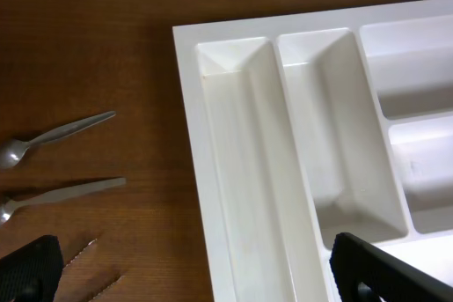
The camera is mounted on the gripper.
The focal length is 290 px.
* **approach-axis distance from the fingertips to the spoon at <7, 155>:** 17.1 centimeters.
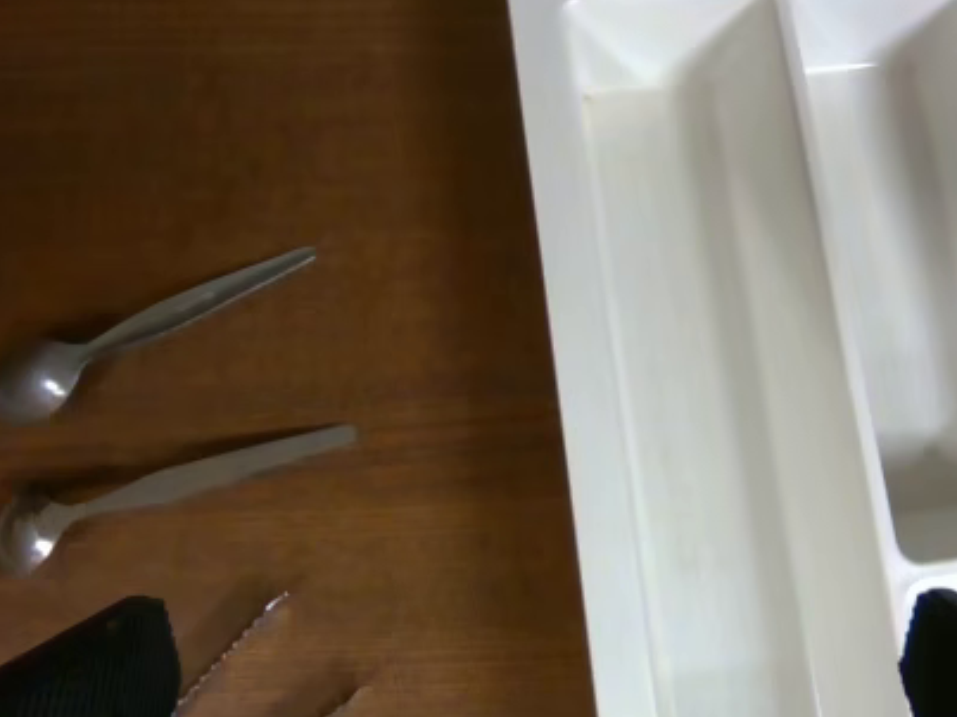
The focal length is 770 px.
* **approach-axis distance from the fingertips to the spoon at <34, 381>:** 17.2 centimeters.
